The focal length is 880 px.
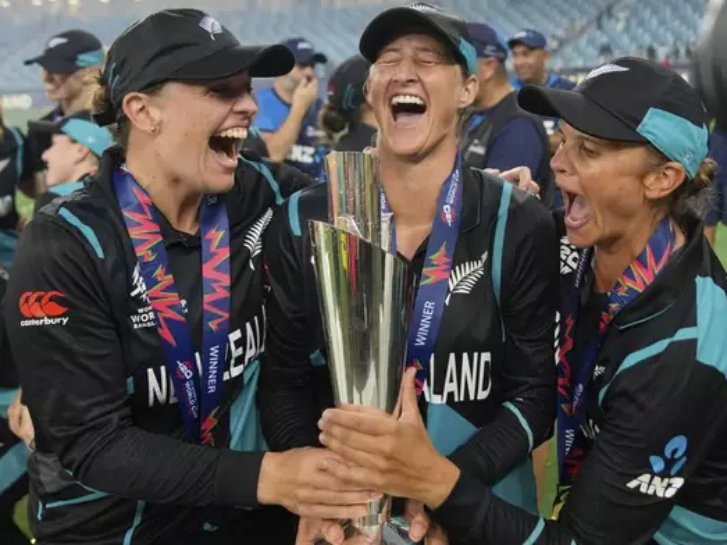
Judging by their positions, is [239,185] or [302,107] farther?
[302,107]

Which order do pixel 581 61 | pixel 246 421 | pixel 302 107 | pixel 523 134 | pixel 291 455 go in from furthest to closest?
1. pixel 581 61
2. pixel 302 107
3. pixel 523 134
4. pixel 246 421
5. pixel 291 455

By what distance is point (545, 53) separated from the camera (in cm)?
676

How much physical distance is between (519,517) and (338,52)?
26.1 metres

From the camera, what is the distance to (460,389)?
6.14 feet

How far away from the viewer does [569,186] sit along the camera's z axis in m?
1.88

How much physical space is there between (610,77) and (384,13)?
0.49 m

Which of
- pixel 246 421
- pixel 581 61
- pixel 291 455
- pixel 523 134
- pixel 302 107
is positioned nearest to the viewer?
pixel 291 455

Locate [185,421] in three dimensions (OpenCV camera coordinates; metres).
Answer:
(-0.38, 0.32, 1.88)

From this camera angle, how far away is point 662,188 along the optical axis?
183 centimetres

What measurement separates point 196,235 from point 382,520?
731mm

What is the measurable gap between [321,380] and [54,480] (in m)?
0.62

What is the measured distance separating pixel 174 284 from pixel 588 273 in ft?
2.97

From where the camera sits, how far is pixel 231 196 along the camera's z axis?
6.61 ft

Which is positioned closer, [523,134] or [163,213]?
[163,213]

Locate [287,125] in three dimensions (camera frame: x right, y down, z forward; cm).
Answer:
(-54, -104, 619)

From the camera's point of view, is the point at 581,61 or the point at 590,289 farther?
the point at 581,61

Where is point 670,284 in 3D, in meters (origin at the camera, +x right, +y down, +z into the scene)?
(0.60, 0.02, 1.71)

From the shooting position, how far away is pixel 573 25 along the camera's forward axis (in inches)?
966

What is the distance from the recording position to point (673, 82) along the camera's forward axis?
180cm

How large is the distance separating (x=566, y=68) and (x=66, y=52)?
16674 millimetres

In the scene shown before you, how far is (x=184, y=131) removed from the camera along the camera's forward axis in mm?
1835

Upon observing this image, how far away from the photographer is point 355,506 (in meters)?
1.60
